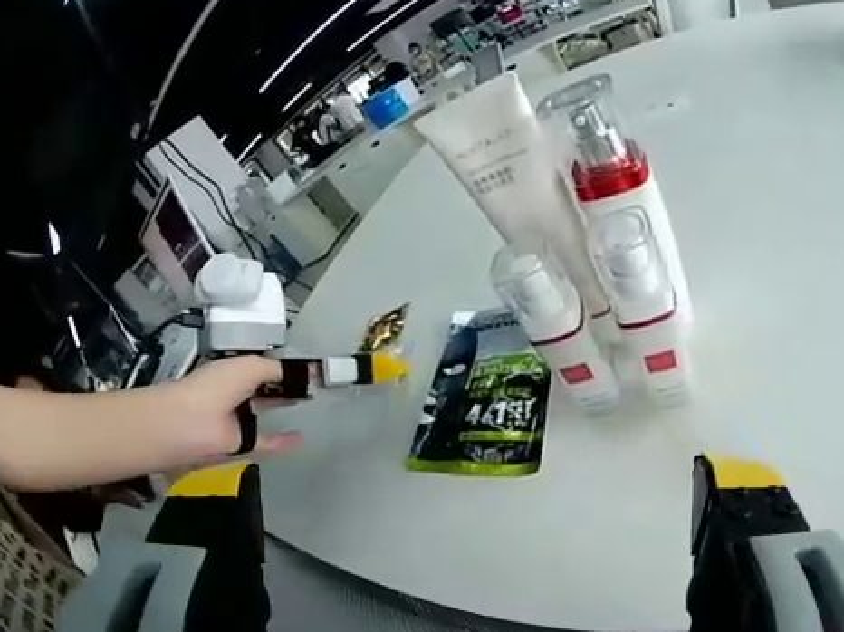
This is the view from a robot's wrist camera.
Please work out how wide the small bottle near (527, 279) is. (Unit: inches)
1.1 in
The red-collared pump bottle near (605, 162) — depth?
A. 13.6 in
B. 6.3 in
B
